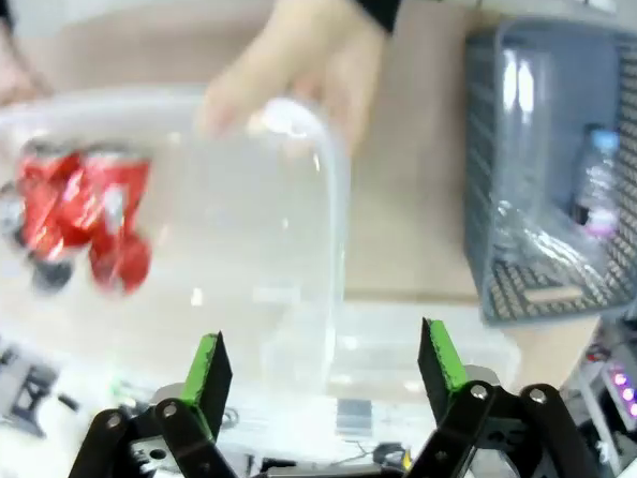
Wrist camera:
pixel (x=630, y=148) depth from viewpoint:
34.6 cm
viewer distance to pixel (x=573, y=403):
185.0 cm
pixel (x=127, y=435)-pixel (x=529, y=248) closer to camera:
pixel (x=127, y=435)
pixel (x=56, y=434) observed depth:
60.4 cm
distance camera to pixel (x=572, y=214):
40.8 cm
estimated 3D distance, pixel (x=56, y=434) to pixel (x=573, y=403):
249.3 cm
